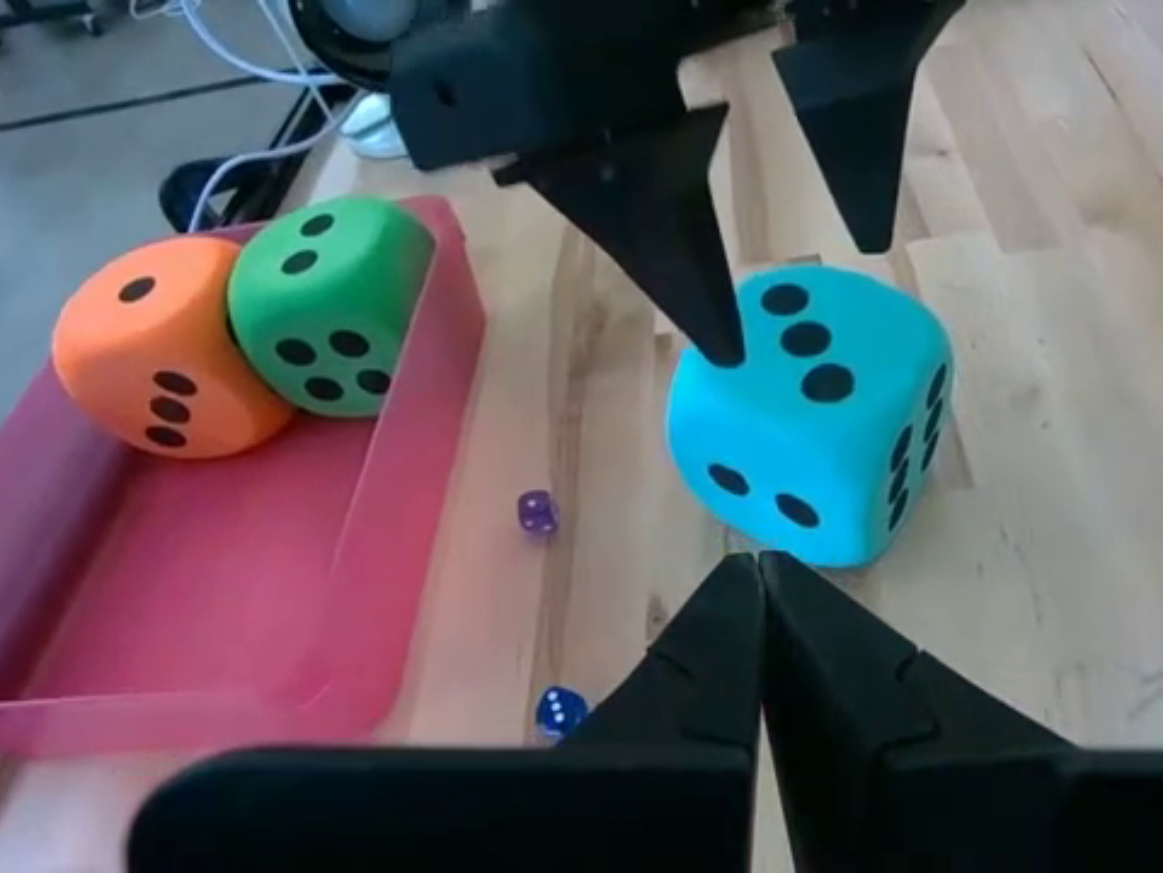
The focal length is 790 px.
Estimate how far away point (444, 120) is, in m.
0.161
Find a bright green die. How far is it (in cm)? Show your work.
Location: (333, 263)
Edge pixels: (287, 398), (355, 196)
Apparent size = √((355 − 287)² + (398 − 196)²) = 213 px
Real size ≈ 10.0 cm
Distance from the camera = focal length × real size ÷ apparent size = 790 × 10.0 ÷ 213 = 37.1 cm
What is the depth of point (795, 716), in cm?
8.3
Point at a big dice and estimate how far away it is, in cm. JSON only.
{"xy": [803, 428], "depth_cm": 24.0}
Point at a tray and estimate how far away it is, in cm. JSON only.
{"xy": [161, 605], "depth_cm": 34.2}
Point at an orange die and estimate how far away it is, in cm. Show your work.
Location: (156, 374)
Edge pixels: (129, 254), (195, 457)
Apparent size = √((195 − 129)² + (457 − 254)²) = 213 px
Real size ≈ 10.0 cm
Distance from the camera = focal length × real size ÷ apparent size = 790 × 10.0 ÷ 213 = 37.1 cm
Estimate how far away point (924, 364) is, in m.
0.248
